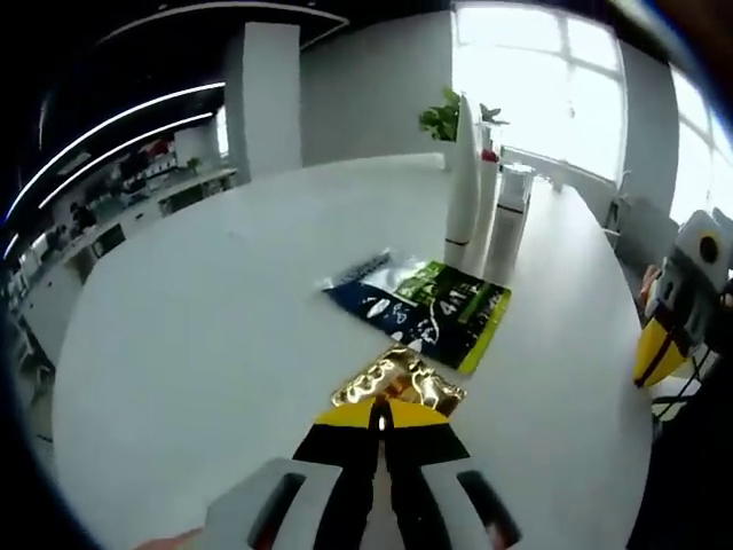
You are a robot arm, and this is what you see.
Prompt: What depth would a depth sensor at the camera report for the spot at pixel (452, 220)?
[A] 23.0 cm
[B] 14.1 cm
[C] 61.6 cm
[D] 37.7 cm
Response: [A] 23.0 cm

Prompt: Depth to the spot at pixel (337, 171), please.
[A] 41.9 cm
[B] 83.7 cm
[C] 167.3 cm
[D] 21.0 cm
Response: [B] 83.7 cm

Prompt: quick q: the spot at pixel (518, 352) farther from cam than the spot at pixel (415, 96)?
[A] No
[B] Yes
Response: [A] No

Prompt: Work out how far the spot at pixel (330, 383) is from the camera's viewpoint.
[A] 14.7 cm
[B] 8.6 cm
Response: [A] 14.7 cm

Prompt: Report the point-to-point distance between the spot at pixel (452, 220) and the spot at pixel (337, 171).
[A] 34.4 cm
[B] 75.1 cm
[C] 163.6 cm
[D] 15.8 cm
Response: [B] 75.1 cm

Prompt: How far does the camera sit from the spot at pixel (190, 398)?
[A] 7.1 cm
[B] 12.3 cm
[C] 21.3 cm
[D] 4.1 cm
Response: [B] 12.3 cm

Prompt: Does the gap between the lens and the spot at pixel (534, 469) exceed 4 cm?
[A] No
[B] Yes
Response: [B] Yes

